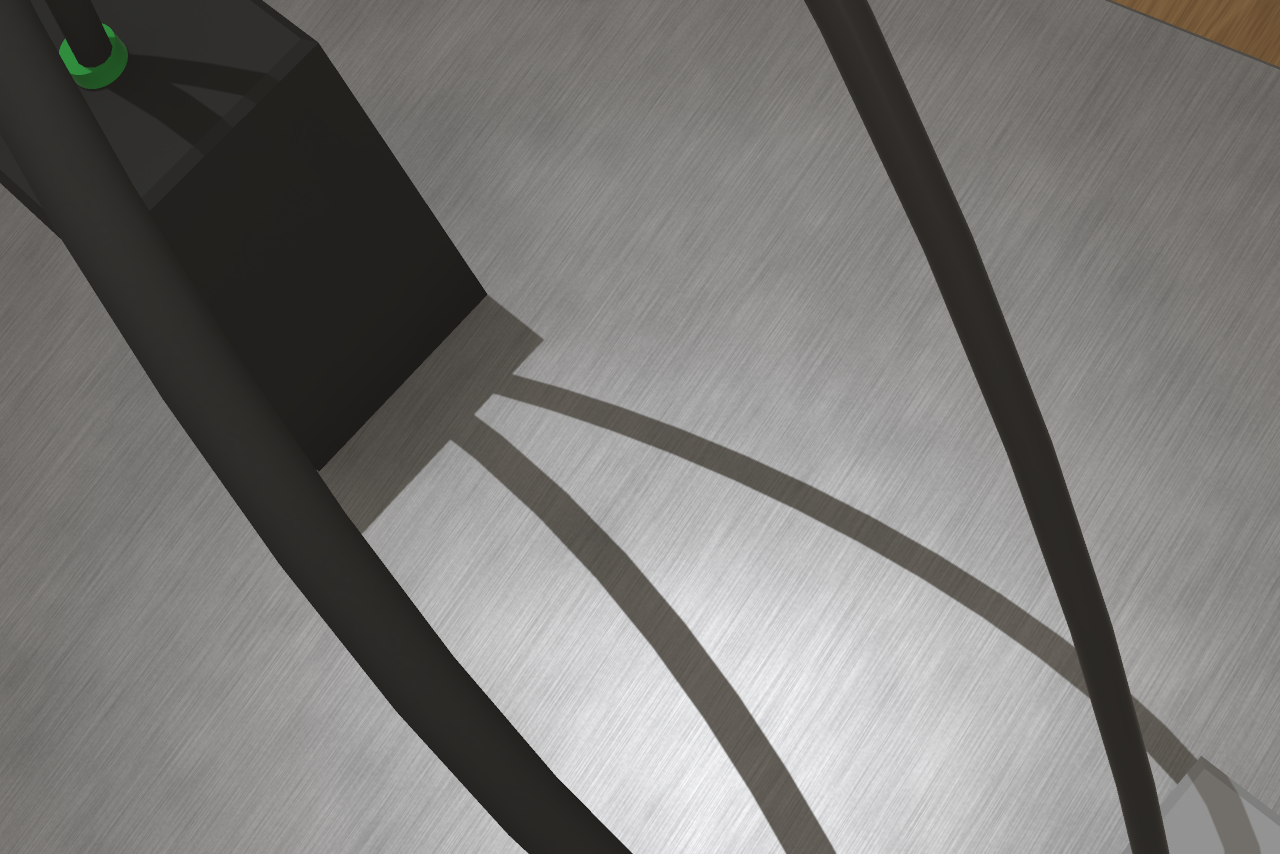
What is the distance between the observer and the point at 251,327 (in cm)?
36.4

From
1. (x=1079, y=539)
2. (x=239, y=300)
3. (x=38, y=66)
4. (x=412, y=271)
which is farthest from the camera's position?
(x=412, y=271)

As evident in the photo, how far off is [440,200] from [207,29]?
0.12 m

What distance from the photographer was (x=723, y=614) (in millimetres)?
383

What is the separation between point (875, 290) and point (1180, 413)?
3.05 inches

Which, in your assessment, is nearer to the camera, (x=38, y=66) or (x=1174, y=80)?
(x=38, y=66)

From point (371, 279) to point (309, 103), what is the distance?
6.0 cm

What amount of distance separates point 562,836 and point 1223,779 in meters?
0.18

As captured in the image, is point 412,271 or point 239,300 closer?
point 239,300

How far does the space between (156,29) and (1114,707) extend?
0.23m

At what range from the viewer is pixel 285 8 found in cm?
48.1

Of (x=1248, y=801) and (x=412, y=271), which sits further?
(x=412, y=271)

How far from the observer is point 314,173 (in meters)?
0.35

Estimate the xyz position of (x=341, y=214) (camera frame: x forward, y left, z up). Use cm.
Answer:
(36.4, 6.6, 4.7)

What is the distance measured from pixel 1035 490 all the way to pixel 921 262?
21.9 centimetres

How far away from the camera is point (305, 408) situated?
39.8 cm

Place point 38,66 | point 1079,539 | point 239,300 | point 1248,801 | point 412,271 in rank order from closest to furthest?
1. point 38,66
2. point 1079,539
3. point 1248,801
4. point 239,300
5. point 412,271

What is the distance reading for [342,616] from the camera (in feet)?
0.50

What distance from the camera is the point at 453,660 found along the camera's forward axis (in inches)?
6.34

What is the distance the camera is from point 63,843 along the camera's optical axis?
0.40m

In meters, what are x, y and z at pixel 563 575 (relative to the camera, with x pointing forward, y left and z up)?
(0.395, 0.018, -0.035)

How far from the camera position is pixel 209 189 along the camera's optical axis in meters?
0.33

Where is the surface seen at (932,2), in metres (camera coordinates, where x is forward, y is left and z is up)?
(0.433, -0.076, 0.111)
